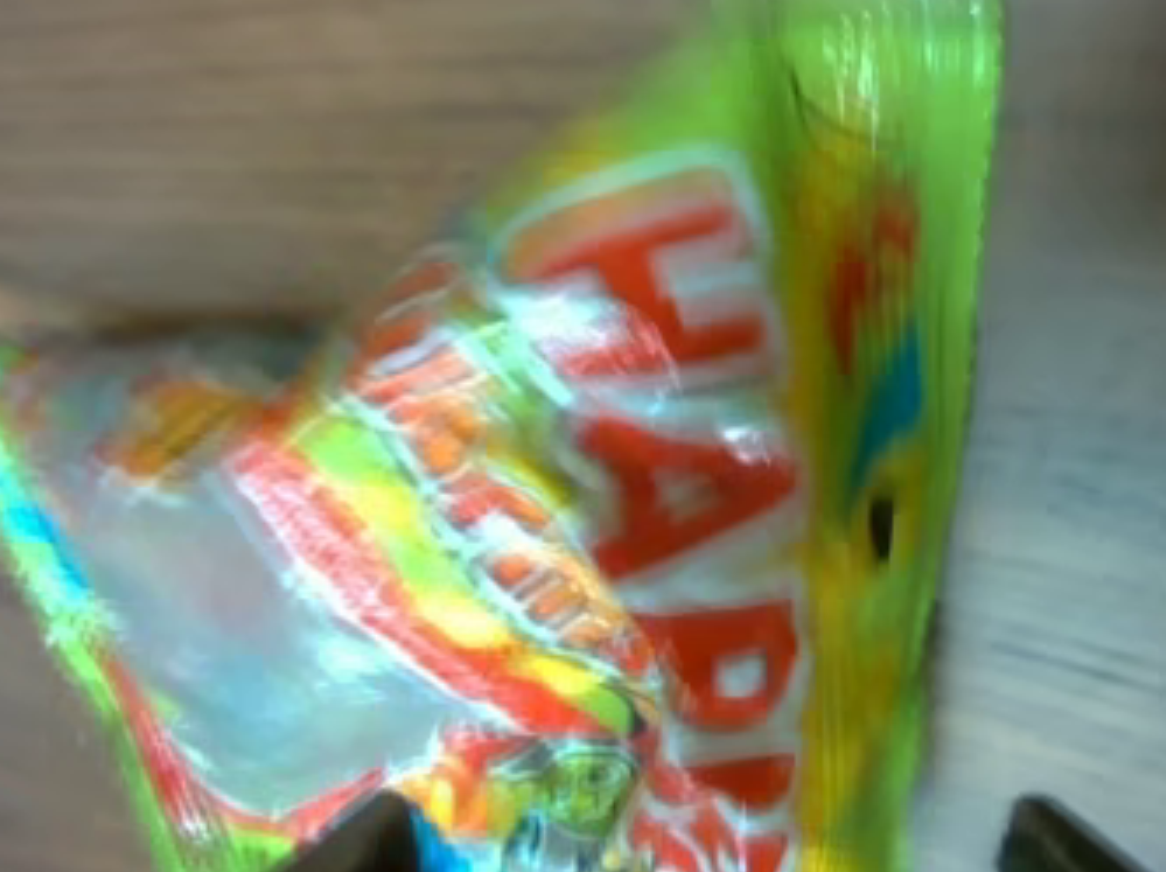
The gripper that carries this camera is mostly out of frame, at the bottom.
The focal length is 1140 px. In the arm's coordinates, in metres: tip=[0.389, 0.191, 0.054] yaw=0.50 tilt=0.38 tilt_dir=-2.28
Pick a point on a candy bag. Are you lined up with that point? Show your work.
Candy bag: at (590, 411)
Where the gripper would land: (802, 629)
Offset right in the image ≈ -0.022 m
Offset up in the image ≈ 0.022 m
Image right, in the arm's axes = (cos(yaw), sin(yaw)) = (cos(0.50), sin(0.50)) = (0.878, 0.479)
Image up, in the arm's axes = (-sin(yaw), cos(yaw)) = (-0.479, 0.878)
Move = offset right · image right + offset up · image up = -0.022 · (0.878, 0.479) + 0.022 · (-0.479, 0.878) = (-0.030, 0.009) m
Goal = tip + move = (0.389, 0.191) + (-0.030, 0.009) = (0.359, 0.200) m
Distance to move = √((-0.030)² + 0.009²) = 0.031 m
Lined up (within 0.02 m)? 0.031 ≥ 0.02, so no
